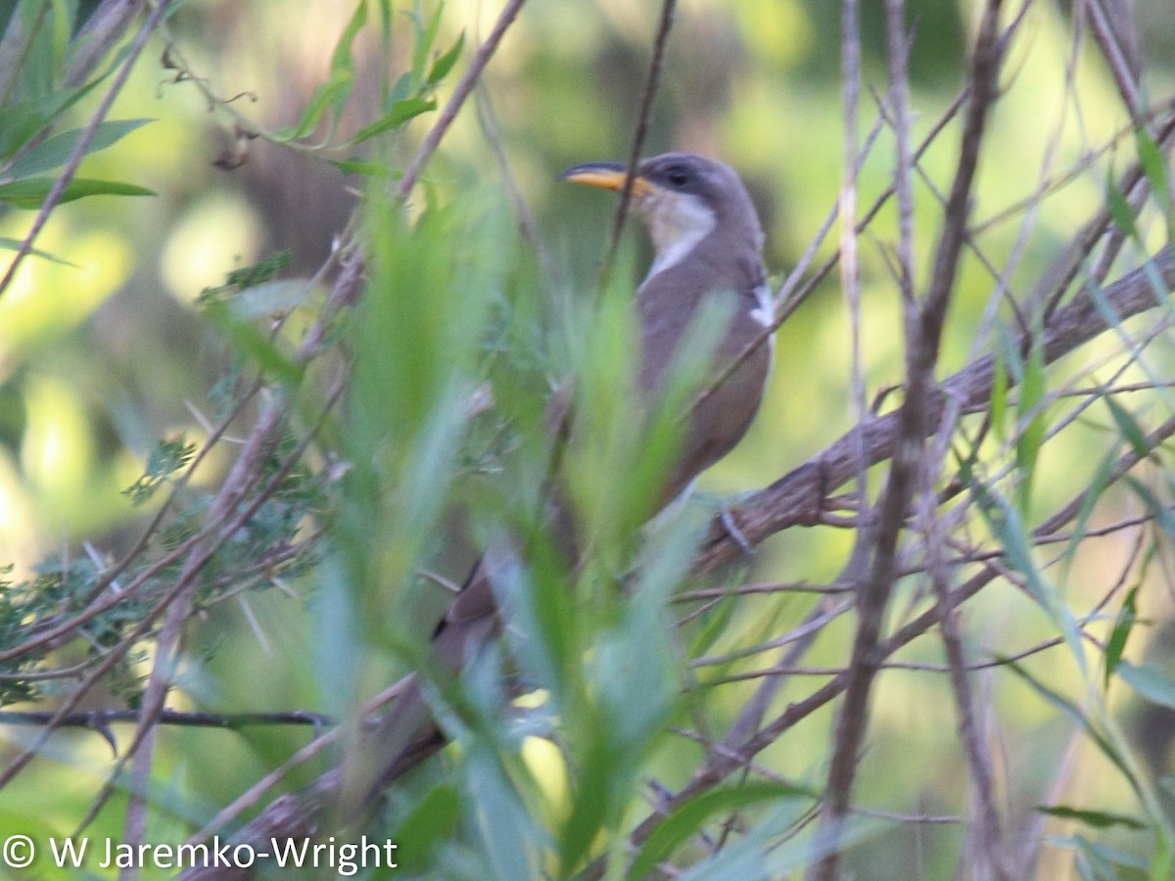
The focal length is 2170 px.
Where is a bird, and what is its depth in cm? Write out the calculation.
Position in the image: (666, 312)
Endpoints: (370, 801), (746, 190)
Span in pixels = √((746 − 370)² + (801 − 190)²) = 717 px
Real span ≈ 19.5 cm
Distance from the camera = focal length × real span / span in pixels = 2170 × 19.5 / 717 = 59.0 cm
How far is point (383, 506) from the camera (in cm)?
32.8
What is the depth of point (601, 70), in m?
0.808
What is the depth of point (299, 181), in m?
0.776
